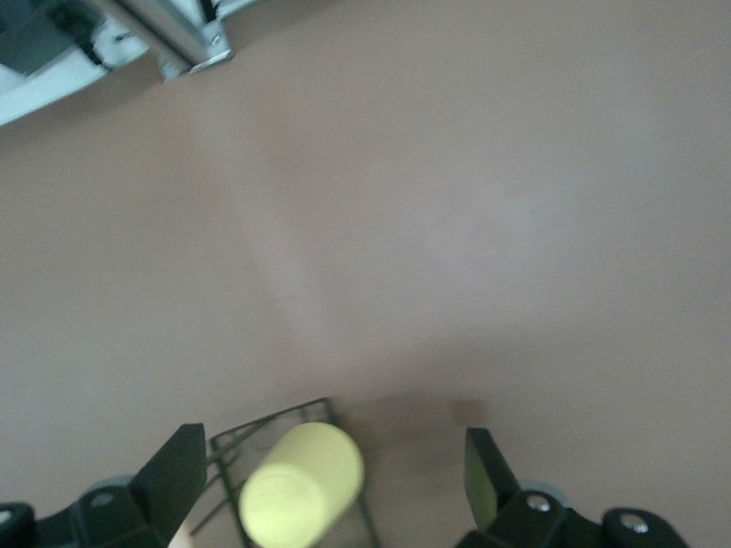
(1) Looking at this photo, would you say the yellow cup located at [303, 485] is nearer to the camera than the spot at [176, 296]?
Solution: Yes.
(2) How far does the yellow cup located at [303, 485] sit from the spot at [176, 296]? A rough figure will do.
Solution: 0.27 metres.
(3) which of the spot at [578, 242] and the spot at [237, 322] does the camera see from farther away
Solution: The spot at [237, 322].
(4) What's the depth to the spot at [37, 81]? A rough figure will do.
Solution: 0.50 metres.
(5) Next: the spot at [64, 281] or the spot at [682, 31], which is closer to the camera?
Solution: The spot at [682, 31].
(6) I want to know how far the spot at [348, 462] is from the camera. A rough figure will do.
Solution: 0.35 metres.
